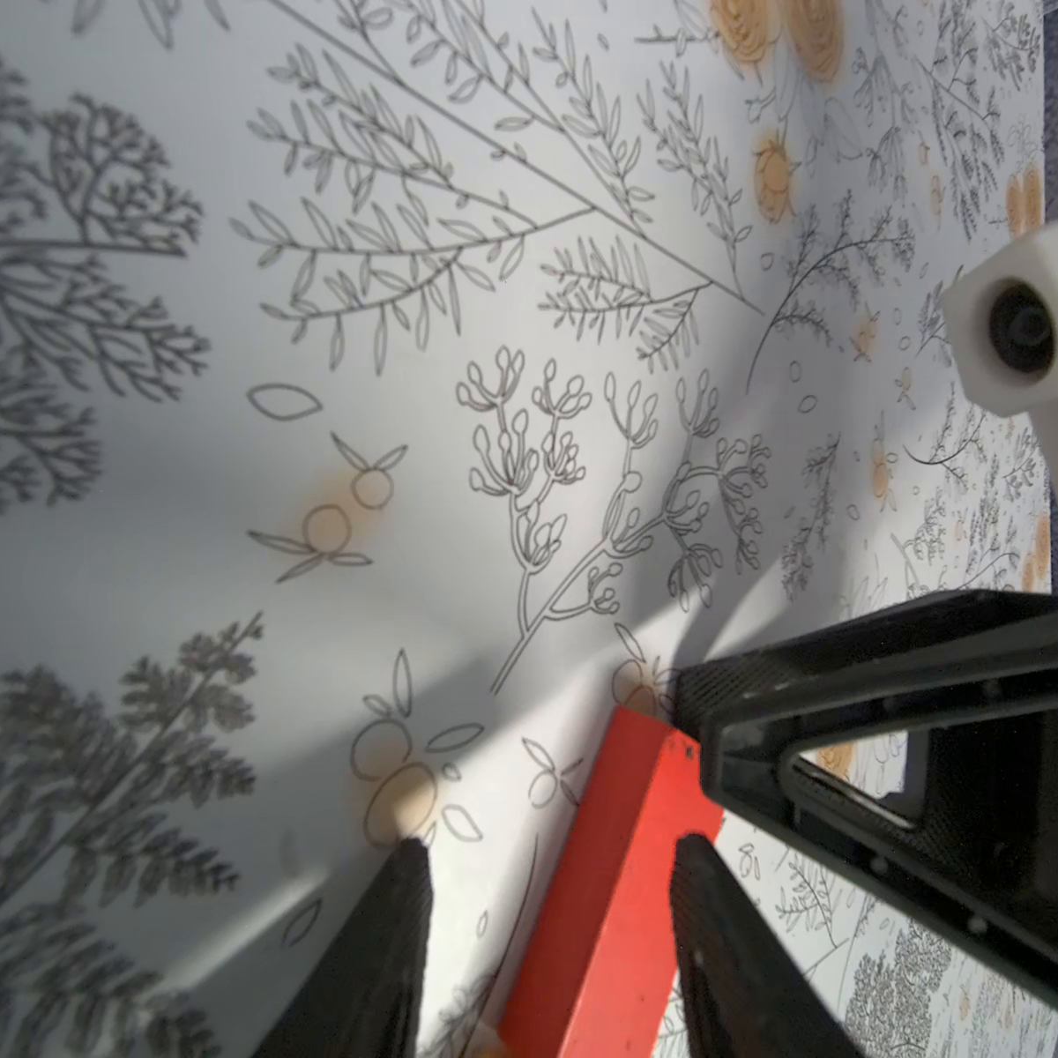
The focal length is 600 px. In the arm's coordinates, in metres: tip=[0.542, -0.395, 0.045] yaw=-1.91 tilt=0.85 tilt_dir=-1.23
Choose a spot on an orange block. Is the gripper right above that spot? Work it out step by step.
Orange block: at (604, 897)
Spot straight below the gripper: (485, 827)
Gap right in the picture ≈ 0.018 m
Gap up in the picture ≈ -0.014 m
Picture right, in the arm's axes = (cos(yaw), sin(yaw)) = (cos(-1.91), sin(-1.91)) = (-0.333, -0.943)
Picture up, in the arm's axes = (-sin(yaw), cos(yaw)) = (0.943, -0.333)
Move = gap right * picture right + gap up * picture up = 0.018 * (-0.333, -0.943) + (-0.014) * (0.943, -0.333) = (-0.019, -0.012) m
Goal = tip + move = (0.542, -0.395) + (-0.019, -0.012) = (0.523, -0.407) m
Length of the move = sqrt((-0.019)^2 + (-0.012)^2) = 0.022 m
Lined up (within 0.02 m)? 0.022 >= 0.02, so no
